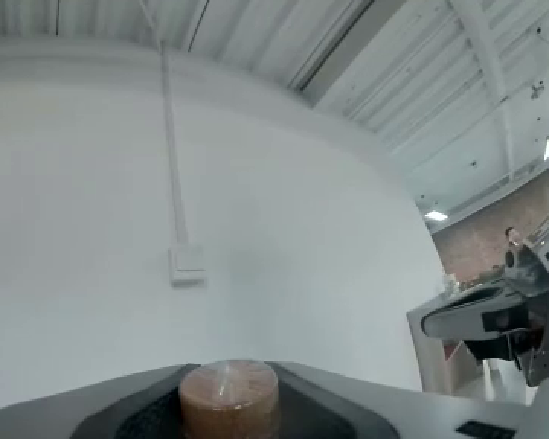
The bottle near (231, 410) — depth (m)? ~0.070 m
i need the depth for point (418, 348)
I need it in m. ~0.942 m
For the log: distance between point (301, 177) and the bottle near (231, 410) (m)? ~1.020 m
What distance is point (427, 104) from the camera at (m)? ~2.104 m
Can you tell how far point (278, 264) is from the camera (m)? ~0.716 m
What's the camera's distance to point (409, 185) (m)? ~3.744 m
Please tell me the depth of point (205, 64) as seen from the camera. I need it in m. ~1.167 m
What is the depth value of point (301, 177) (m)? ~1.046 m
